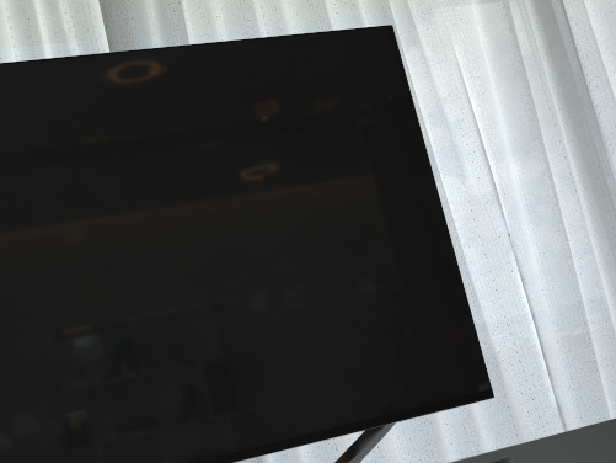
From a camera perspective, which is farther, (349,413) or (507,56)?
(507,56)

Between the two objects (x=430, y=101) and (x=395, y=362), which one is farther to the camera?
(x=430, y=101)

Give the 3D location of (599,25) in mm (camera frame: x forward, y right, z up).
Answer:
(3790, 1039, 736)

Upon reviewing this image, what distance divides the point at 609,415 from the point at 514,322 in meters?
0.41

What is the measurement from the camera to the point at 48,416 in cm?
166

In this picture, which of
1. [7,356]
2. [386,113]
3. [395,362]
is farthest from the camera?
[386,113]

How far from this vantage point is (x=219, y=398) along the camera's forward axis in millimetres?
1728

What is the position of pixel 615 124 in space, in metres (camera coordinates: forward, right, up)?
(3.63, 1.05, 0.36)

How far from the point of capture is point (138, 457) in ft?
5.50

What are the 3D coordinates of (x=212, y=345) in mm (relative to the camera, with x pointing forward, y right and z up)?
(1749, -150, -180)

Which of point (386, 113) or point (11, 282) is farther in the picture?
point (386, 113)

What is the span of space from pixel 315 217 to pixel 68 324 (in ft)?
1.43

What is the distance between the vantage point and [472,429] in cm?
319

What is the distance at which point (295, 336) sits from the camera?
178cm

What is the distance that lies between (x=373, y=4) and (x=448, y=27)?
0.27m

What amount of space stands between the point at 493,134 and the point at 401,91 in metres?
1.61

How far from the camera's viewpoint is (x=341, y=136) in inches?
75.1

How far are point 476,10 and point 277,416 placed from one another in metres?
2.30

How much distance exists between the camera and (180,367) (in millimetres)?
1728

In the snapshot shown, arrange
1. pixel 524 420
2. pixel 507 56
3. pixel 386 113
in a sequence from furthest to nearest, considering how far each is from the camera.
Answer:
pixel 507 56, pixel 524 420, pixel 386 113

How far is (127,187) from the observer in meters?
1.79

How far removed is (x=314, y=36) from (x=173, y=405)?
2.29 feet

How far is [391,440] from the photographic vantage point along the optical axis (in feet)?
10.4
